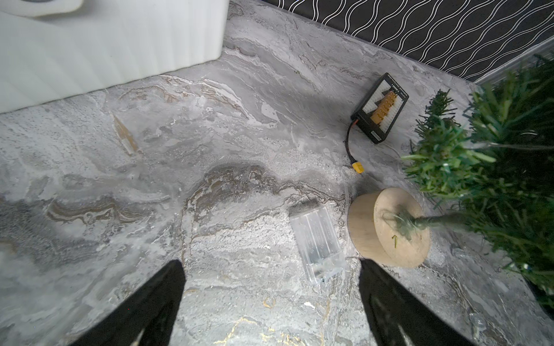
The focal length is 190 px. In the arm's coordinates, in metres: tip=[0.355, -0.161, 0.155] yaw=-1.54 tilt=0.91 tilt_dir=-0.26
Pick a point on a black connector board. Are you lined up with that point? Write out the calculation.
Black connector board: at (381, 108)
Going straight down, the gripper lands at: (229, 258)
Gap right in the image ≈ 0.244 m
Gap up in the image ≈ 0.227 m
Image right, in the arm's axes = (cos(yaw), sin(yaw)) = (cos(-1.54), sin(-1.54)) = (0.031, -1.000)
Image up, in the arm's axes = (-sin(yaw), cos(yaw)) = (1.000, 0.031)
Move = gap right × image right + gap up × image up = 0.244 × (0.031, -1.000) + 0.227 × (1.000, 0.031) = (0.235, -0.237) m
Target = tip + move = (0.355, -0.161) + (0.235, -0.237) = (0.590, -0.398) m
Length of the move = √(0.235² + (-0.237)²) = 0.334 m
Lined up (within 0.02 m)? 0.334 ≥ 0.02, so no
